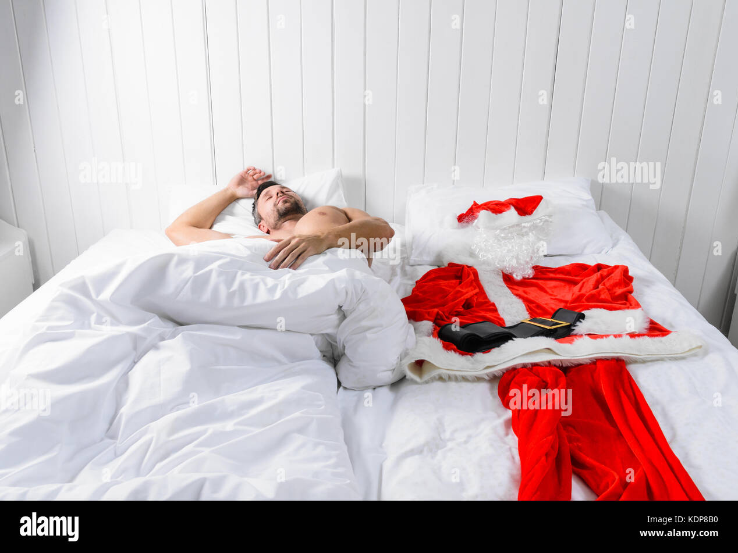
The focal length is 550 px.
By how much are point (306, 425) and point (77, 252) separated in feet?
6.64

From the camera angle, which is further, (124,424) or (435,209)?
(435,209)

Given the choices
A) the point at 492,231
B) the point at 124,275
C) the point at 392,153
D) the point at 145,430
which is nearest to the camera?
the point at 145,430

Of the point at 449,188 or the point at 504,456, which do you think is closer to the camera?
the point at 504,456

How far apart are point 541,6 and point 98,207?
2.17 m

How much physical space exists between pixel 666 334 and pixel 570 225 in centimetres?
82

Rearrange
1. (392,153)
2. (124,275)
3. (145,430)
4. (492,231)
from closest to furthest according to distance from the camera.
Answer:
(145,430)
(124,275)
(492,231)
(392,153)

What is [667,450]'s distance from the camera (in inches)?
43.5

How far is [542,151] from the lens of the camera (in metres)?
2.48

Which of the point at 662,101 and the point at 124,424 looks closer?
the point at 124,424

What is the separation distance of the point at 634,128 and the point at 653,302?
3.41ft

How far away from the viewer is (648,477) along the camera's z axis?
1.04 metres

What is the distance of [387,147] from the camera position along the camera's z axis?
2486 millimetres

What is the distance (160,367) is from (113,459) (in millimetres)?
219

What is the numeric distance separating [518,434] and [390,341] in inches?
15.2

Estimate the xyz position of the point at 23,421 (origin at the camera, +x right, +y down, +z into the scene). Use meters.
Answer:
(-0.63, 0.27, 1.01)

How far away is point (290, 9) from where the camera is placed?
232cm

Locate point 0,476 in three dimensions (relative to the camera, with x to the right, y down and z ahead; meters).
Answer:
(-0.62, 0.34, 0.92)

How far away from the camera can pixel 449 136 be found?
246cm

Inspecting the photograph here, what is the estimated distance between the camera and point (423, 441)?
1.17 meters

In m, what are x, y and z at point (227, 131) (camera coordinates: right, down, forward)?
(-0.63, -0.65, 2.47)

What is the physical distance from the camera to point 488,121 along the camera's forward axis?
8.02 feet

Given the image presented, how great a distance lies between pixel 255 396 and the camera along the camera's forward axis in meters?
1.18
